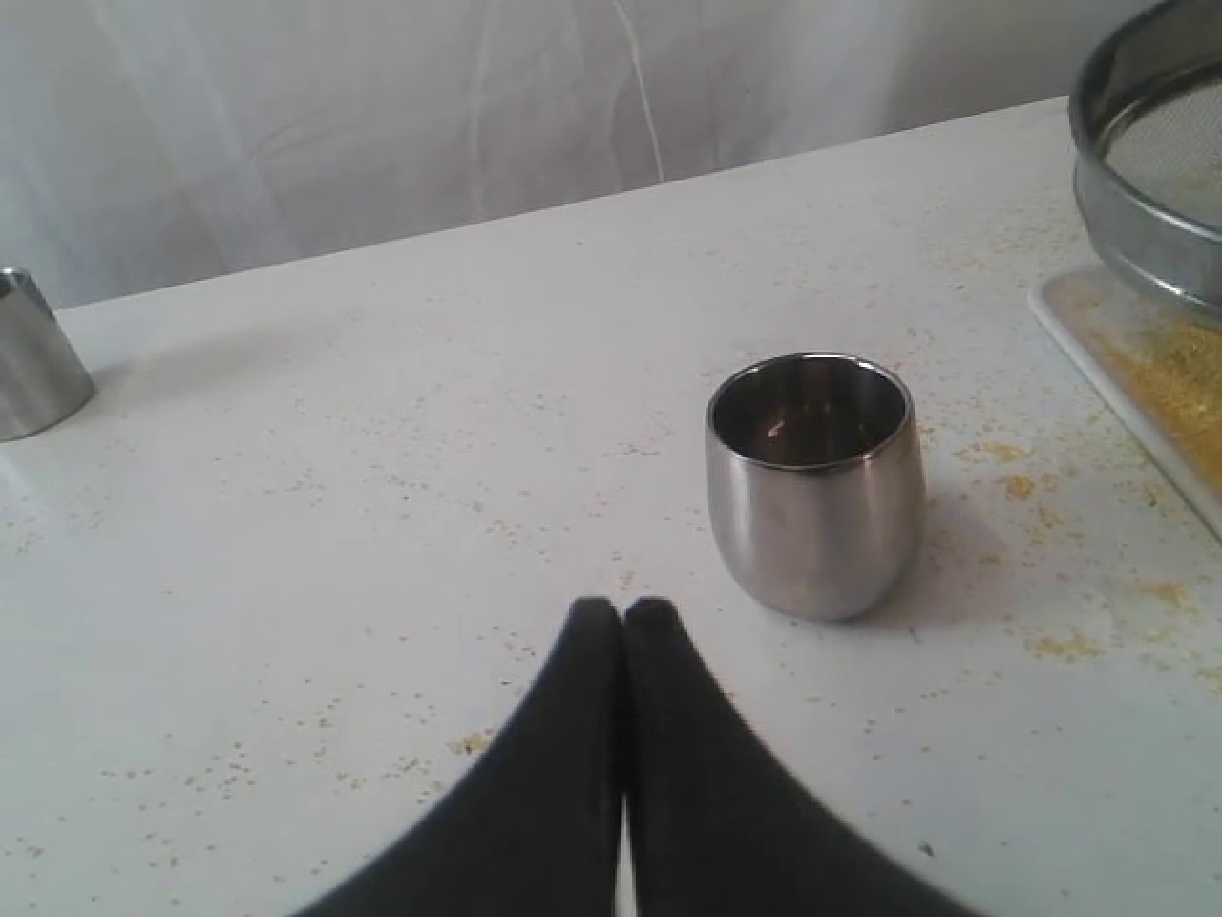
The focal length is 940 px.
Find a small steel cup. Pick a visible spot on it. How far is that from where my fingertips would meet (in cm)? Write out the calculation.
Where the fingertips would meet: pixel (621, 667), depth ≈ 12.0 cm
Small steel cup: pixel (818, 488), depth ≈ 28.2 cm
Ahead = object depth - fingertip depth = 28.2 - 12.0 = 16.2 cm
Right of the fingertips ≈ 6.1 cm
Down from the fingertips ≈ -1.0 cm
Distance = √(ahead² + right² + down²) = √(16.2² + 6.1² + (-1.0)²) = 17.3 cm
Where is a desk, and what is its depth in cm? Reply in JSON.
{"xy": [285, 574], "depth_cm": 39.7}
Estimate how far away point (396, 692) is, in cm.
33.0
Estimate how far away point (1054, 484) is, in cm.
36.2
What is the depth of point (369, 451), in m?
0.467
